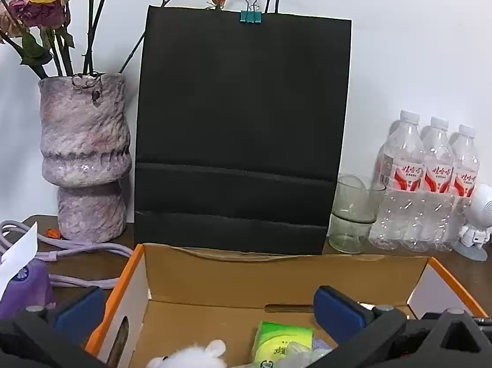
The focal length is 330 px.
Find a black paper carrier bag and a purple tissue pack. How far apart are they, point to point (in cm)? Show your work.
Black paper carrier bag: at (240, 115), depth ≈ 38.4 cm
Purple tissue pack: at (28, 288), depth ≈ 25.3 cm
Gap in the image plane ≈ 26.9 cm
Depth gap = 38.4 - 25.3 = 13.1 cm
Total distance = √(gap in the image plane² + depth gap²) = √(26.9² + 13.1²) = 29.9 cm
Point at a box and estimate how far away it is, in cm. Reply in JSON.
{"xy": [174, 298], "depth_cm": 34.7}
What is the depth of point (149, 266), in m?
0.334
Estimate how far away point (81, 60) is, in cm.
47.5
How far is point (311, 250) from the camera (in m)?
0.428
